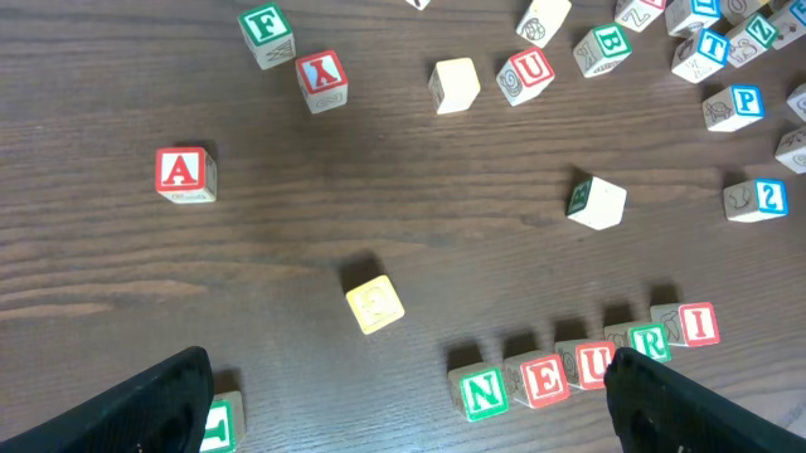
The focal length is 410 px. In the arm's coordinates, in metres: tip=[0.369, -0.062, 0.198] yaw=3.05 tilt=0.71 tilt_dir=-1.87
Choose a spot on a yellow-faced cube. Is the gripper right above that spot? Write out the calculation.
Yellow-faced cube: at (375, 306)
Going straight down, the gripper lands at: (352, 341)
Offset right in the picture: about 0.012 m
Offset up in the picture: about 0.023 m
Picture right, in the arm's axes = (cos(yaw), sin(yaw)) = (cos(3.05), sin(3.05)) = (-0.996, 0.091)
Picture up, in the arm's axes = (-sin(yaw), cos(yaw)) = (-0.091, -0.996)
Move = offset right * picture right + offset up * picture up = 0.012 * (-0.996, 0.091) + 0.023 * (-0.091, -0.996) = (-0.014, -0.022) m
Goal = tip + move = (0.369, -0.062) + (-0.014, -0.022) = (0.355, -0.084) m
Length of the move = sqrt((-0.014)^2 + (-0.022)^2) = 0.026 m
Lined up (within 0.02 m)? 0.026 >= 0.02, so no
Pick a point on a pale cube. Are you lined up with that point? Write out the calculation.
Pale cube: at (757, 203)
Going straight down, the gripper lands at: (352, 341)
Offset right in the picture: about 0.329 m
Offset up in the picture: about 0.114 m
Picture right, in the arm's axes = (cos(yaw), sin(yaw)) = (cos(3.05), sin(3.05)) = (-0.996, 0.091)
Picture up, in the arm's axes = (-sin(yaw), cos(yaw)) = (-0.091, -0.996)
Move = offset right * picture right + offset up * picture up = 0.329 * (-0.996, 0.091) + 0.114 * (-0.091, -0.996) = (-0.338, -0.084) m
Goal = tip + move = (0.369, -0.062) + (-0.338, -0.084) = (0.031, -0.146) m
Length of the move = sqrt((-0.338)^2 + (-0.084)^2) = 0.348 m
Lined up (within 0.02 m)? 0.348 >= 0.02, so no
